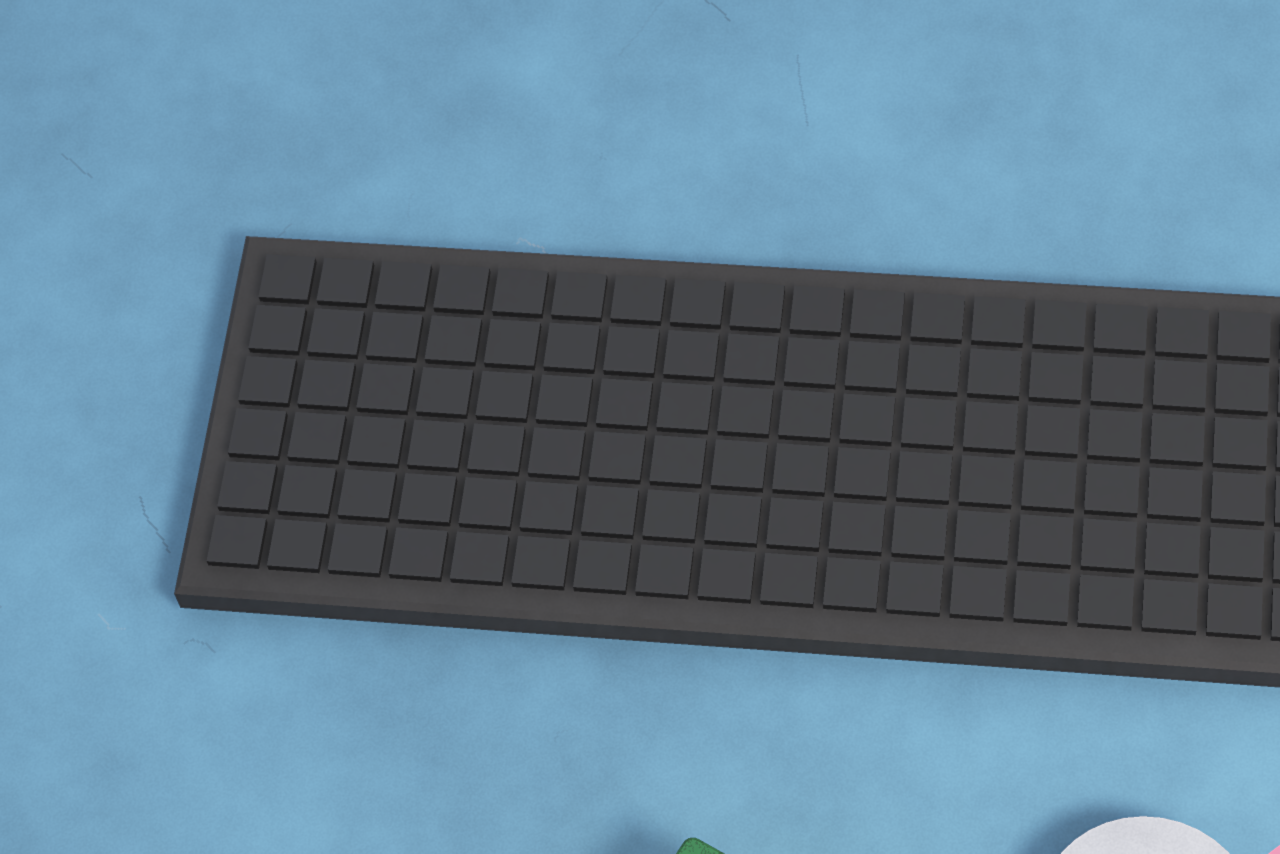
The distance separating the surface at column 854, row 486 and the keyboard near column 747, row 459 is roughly 1.4 inches.
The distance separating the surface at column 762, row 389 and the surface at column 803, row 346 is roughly 0.8 inches.
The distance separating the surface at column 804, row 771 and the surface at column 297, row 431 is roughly 7.6 inches.
